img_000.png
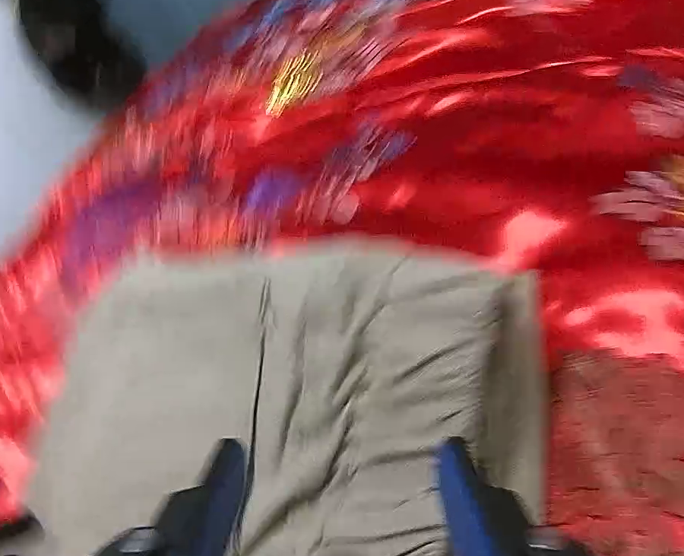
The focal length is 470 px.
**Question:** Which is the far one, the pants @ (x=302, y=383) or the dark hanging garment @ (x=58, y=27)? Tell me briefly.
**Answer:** The dark hanging garment, I'd say.

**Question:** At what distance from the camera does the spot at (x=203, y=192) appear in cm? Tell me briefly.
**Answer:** 40.8 cm or so.

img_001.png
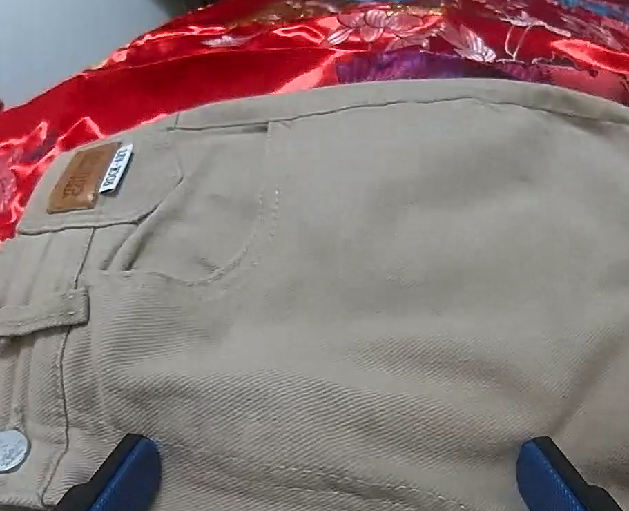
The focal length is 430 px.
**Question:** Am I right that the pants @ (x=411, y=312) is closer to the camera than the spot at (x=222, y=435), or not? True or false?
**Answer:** false

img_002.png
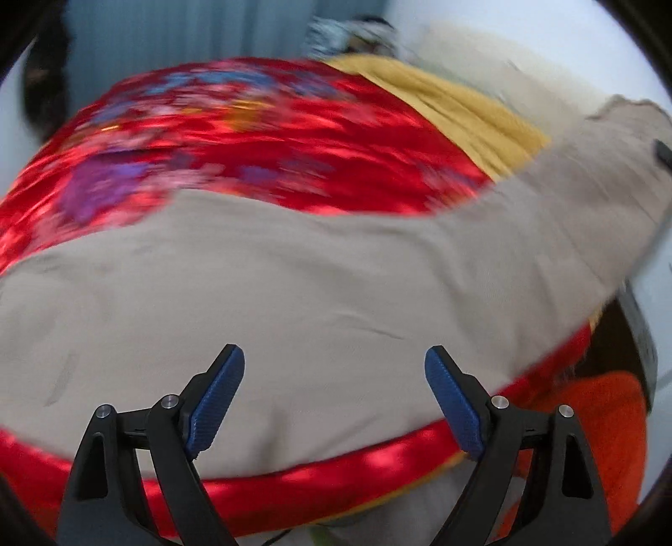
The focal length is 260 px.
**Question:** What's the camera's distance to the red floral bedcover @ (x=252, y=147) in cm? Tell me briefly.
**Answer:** The depth is 36.3 cm.

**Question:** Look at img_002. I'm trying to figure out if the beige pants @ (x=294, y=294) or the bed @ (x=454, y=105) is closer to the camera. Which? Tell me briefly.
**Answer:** The beige pants is nearer the lens.

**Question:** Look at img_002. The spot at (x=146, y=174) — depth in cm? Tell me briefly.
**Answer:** Its depth is about 28.6 cm.

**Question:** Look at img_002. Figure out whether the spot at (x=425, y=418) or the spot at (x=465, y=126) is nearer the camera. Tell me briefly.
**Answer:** The spot at (x=425, y=418) is nearer the lens.

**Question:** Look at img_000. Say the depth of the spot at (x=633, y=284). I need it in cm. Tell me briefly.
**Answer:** About 16.6 cm.

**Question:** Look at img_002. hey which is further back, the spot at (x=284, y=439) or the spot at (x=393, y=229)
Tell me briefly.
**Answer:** The spot at (x=393, y=229) is further away.

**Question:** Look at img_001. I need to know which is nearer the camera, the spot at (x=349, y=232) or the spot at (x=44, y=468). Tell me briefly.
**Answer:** The spot at (x=44, y=468) is in front.

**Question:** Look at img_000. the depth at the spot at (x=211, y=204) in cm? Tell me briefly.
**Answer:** Its depth is about 38.5 cm.

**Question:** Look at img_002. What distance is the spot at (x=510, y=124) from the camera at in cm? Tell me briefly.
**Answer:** The depth is 57.5 cm.

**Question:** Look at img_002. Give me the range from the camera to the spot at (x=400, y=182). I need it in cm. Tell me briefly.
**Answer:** About 38.6 cm.

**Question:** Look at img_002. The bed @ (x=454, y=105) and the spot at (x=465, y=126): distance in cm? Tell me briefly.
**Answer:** They're about 12.4 cm apart.

